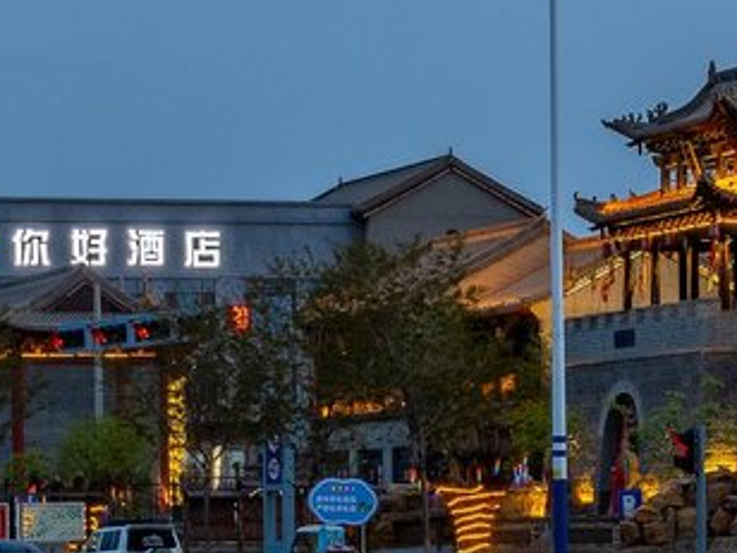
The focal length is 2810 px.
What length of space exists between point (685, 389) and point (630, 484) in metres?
3.74

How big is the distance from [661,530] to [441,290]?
863 centimetres

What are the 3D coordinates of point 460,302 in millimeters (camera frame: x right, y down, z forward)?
(2419, 692, 73874)

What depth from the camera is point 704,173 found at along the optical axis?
73.2m

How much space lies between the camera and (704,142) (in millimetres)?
75314

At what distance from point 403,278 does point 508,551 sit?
7254 mm

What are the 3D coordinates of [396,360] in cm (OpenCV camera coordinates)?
(63, 191, 6415)

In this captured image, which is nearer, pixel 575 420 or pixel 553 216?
pixel 553 216

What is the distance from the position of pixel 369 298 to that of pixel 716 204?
10469 mm

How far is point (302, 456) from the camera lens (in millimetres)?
73732

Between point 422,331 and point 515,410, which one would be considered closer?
point 422,331

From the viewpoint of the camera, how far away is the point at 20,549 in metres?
62.7

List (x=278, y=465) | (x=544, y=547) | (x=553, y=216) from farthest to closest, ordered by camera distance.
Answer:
(x=544, y=547)
(x=278, y=465)
(x=553, y=216)

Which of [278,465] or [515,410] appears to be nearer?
[278,465]

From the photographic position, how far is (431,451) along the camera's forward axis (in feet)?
251

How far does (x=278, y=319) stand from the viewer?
70.9 meters

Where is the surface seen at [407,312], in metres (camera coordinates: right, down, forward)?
(0.93, 0.85, 66.59)

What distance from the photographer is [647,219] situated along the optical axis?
75974 mm

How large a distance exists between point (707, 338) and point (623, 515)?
20.4 ft

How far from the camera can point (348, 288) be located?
68.1m

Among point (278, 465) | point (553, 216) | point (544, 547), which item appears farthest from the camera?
point (544, 547)

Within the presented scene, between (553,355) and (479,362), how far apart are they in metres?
28.0

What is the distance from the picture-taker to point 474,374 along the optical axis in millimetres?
68065
